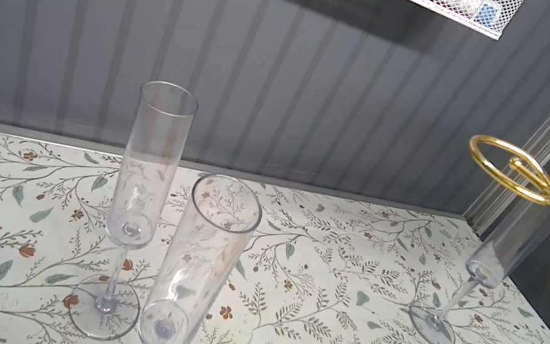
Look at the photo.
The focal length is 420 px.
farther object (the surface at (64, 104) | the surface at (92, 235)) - The surface at (64, 104)
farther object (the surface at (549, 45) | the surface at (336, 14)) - The surface at (549, 45)
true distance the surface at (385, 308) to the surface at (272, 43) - 39cm
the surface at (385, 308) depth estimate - 64cm
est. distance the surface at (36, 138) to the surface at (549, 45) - 84cm
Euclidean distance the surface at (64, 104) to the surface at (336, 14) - 41cm
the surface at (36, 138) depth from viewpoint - 56cm
